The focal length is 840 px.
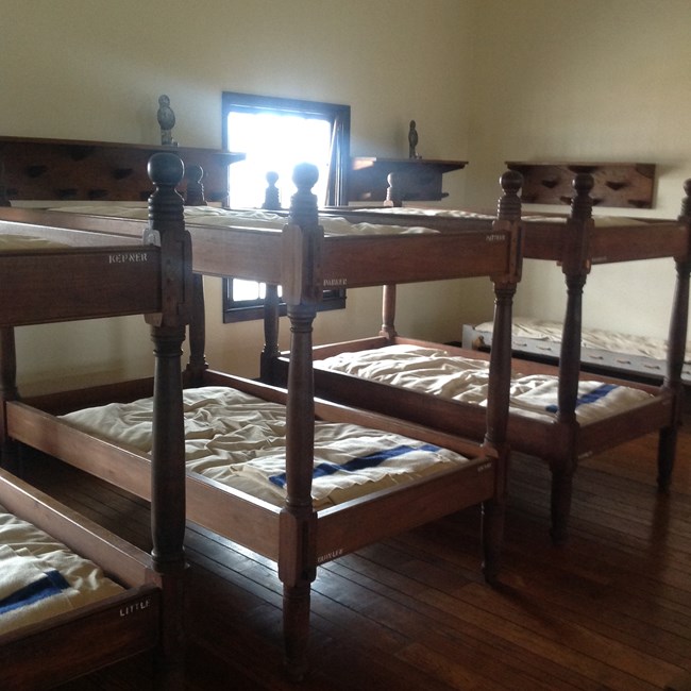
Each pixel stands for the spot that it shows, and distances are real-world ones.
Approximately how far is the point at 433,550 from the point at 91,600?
57.1 inches

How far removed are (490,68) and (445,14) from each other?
0.49 m

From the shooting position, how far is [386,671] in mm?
2191

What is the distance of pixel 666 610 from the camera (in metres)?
2.52

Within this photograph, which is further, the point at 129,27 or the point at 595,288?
the point at 595,288

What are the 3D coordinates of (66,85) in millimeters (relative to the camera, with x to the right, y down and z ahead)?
(-1259, -1173, 3803)

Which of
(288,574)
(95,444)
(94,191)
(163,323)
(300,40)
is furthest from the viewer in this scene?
(300,40)

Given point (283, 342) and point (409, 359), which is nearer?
point (409, 359)

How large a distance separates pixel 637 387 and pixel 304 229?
2052mm

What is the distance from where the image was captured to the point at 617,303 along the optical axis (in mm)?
5402

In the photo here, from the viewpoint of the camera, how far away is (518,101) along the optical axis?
5.74 meters

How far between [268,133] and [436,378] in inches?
77.3

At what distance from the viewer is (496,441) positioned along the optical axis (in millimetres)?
2676

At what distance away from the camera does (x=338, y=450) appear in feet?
8.73

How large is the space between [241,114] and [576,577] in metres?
3.05

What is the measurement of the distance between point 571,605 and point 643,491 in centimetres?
111

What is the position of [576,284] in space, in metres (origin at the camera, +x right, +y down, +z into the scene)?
(0.79, -0.21, 2.87)

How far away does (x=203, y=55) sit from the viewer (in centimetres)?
429

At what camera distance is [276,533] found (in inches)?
84.7

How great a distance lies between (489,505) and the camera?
2.69 m

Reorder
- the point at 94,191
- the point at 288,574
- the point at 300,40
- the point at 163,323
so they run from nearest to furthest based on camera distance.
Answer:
the point at 163,323
the point at 288,574
the point at 94,191
the point at 300,40

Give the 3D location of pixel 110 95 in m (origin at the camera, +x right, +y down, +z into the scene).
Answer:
(-1.10, -1.17, 3.95)

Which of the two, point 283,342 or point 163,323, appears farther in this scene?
point 283,342
